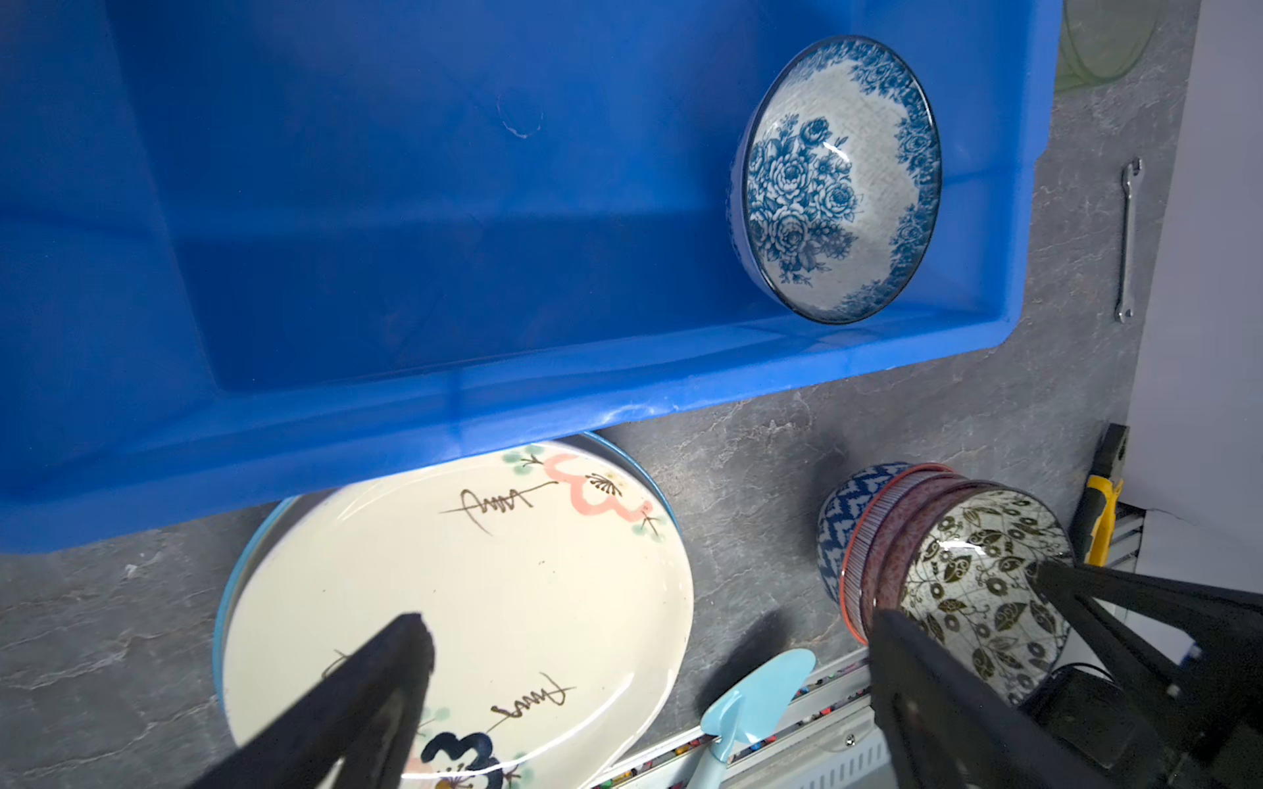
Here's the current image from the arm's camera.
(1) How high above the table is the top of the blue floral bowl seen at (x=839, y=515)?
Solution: 4.8 centimetres
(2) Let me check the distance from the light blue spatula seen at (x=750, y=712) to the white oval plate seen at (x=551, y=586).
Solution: 20.6 centimetres
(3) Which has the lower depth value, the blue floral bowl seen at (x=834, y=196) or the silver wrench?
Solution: the blue floral bowl
